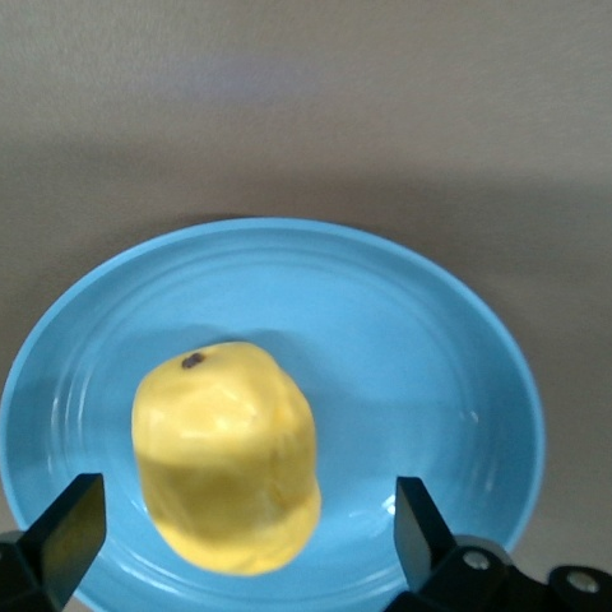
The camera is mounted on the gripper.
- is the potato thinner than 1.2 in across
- no
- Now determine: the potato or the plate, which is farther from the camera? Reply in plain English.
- That's the plate.
